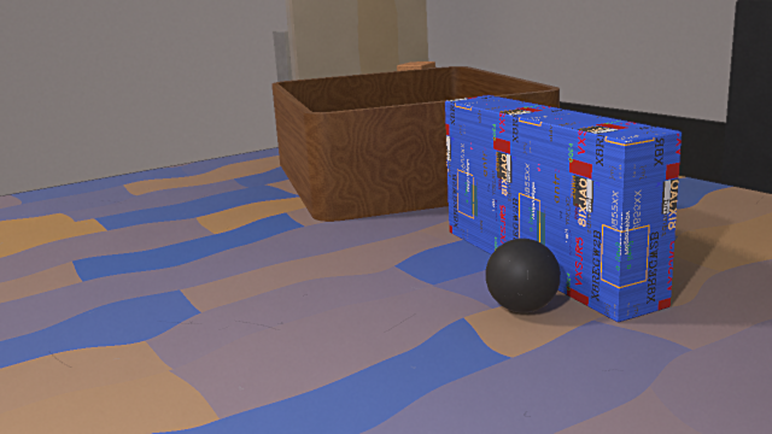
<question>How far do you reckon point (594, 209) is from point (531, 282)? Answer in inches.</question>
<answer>2.1 in</answer>
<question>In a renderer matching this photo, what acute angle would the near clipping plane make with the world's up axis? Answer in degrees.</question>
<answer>17 deg</answer>
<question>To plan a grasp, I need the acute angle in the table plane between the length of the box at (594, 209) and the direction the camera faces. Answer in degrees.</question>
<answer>24 deg</answer>
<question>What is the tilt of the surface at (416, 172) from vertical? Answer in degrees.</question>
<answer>0 deg</answer>
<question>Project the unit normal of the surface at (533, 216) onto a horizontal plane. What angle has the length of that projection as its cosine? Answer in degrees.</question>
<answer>0 deg</answer>
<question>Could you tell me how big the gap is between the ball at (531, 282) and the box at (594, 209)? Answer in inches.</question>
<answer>0.5 in</answer>
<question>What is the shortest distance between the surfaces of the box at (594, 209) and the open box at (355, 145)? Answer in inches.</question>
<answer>2.4 in</answer>
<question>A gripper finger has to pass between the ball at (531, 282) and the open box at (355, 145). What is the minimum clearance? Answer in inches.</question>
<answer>7.7 in</answer>
